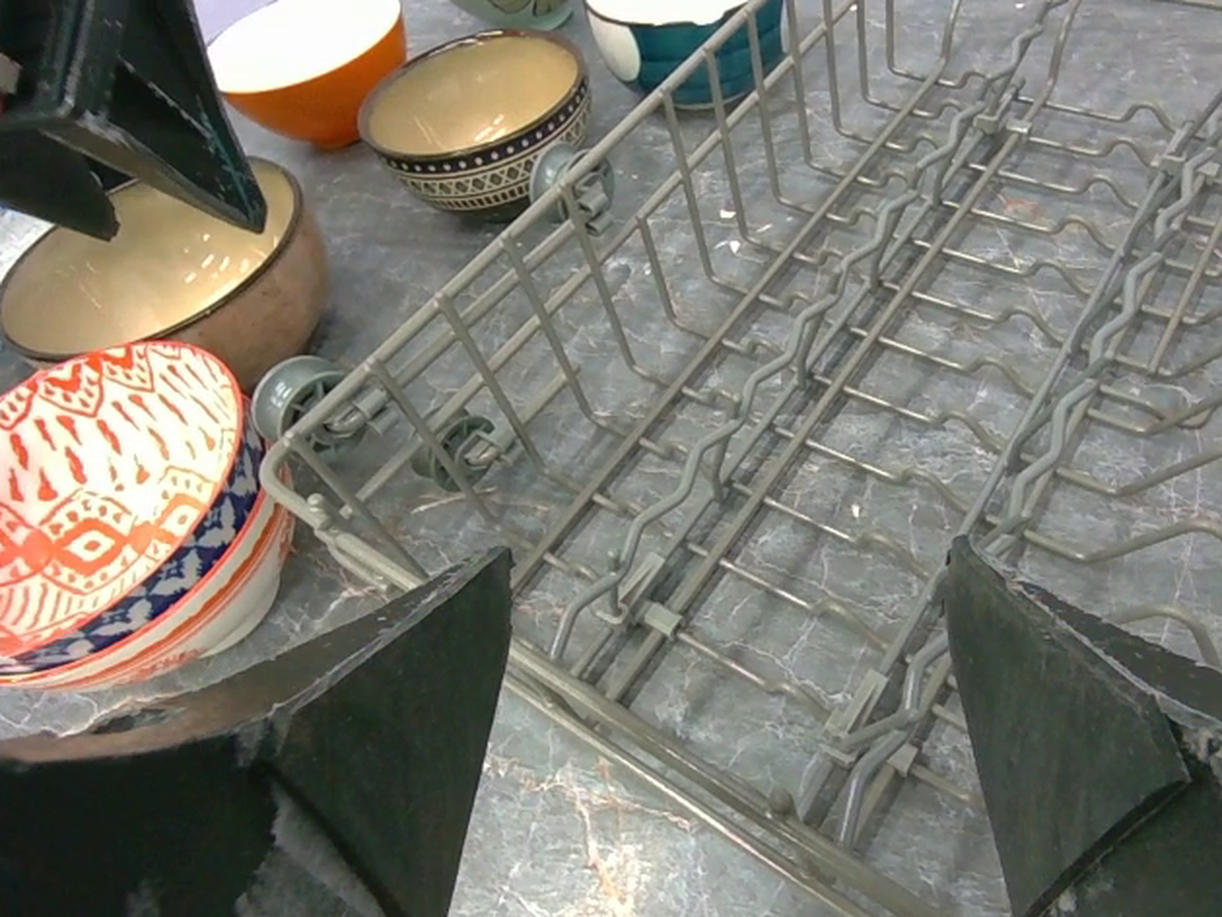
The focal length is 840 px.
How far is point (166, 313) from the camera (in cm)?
38.9
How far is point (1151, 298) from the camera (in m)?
0.334
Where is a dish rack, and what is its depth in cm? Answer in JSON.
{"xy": [896, 335], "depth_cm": 34.4}
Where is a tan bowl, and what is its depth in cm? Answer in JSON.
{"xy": [90, 290], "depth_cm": 37.0}
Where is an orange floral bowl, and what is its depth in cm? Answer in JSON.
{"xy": [72, 480], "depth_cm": 29.4}
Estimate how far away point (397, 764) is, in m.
0.097
